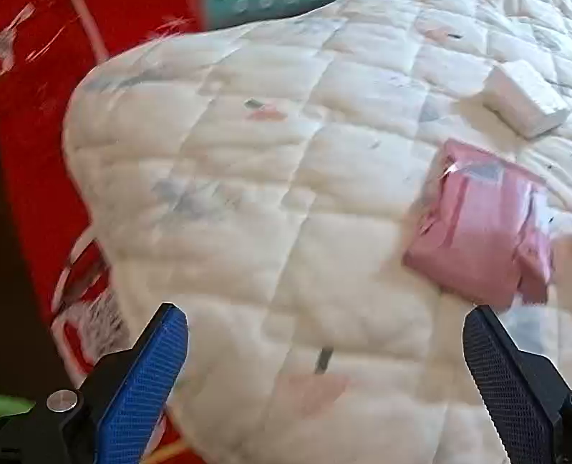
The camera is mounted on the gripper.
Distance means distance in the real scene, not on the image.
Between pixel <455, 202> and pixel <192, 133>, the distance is 174 mm.
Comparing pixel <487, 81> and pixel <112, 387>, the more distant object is pixel <487, 81>.
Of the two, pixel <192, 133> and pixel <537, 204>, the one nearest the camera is pixel <537, 204>.
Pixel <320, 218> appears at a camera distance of 238 mm.
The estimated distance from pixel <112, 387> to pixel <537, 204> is 243 mm.
